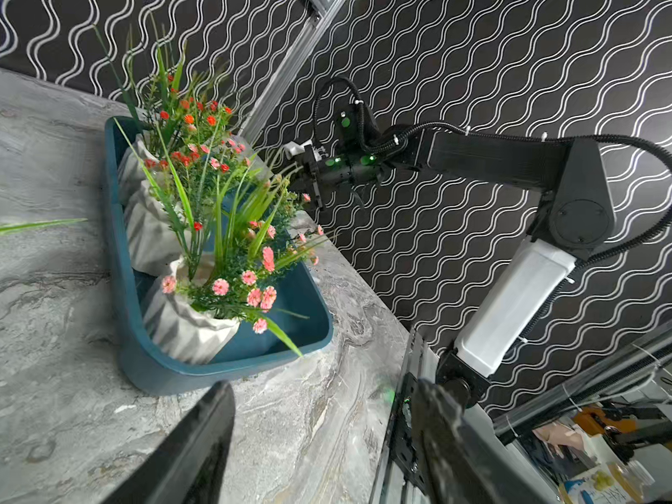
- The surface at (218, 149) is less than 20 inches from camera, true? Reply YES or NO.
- YES
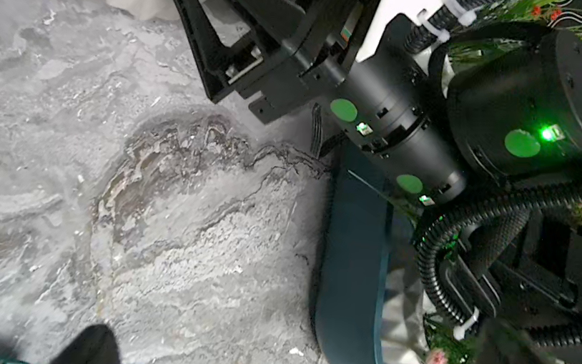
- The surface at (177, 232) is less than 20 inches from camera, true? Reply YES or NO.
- YES
